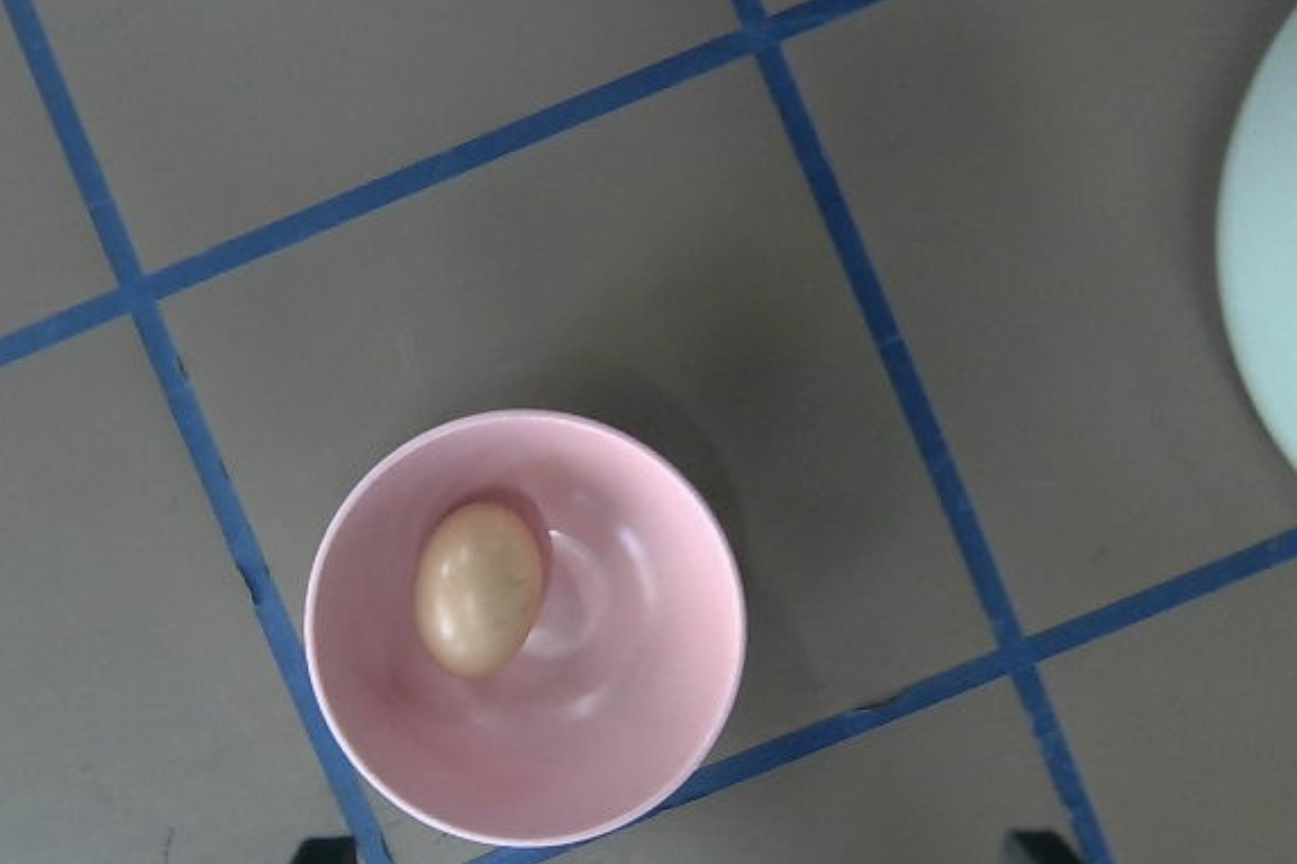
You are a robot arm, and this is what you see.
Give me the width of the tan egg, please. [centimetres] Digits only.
4.4

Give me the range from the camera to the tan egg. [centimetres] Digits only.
34.9

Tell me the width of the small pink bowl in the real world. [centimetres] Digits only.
13.4

